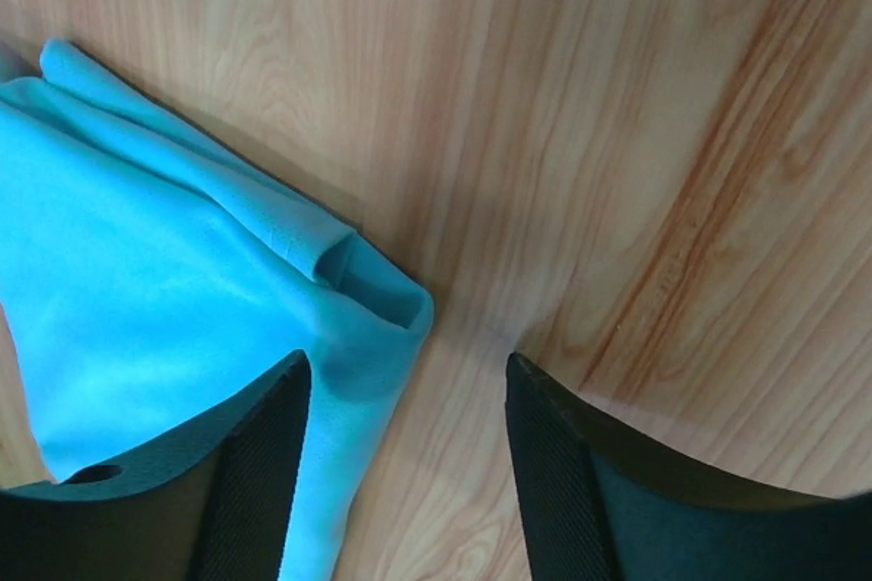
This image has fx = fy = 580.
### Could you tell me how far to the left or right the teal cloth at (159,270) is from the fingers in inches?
left: 3.1 inches

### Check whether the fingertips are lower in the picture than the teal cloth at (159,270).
yes

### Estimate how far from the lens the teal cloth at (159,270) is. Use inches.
7.1 inches

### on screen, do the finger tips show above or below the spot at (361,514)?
above

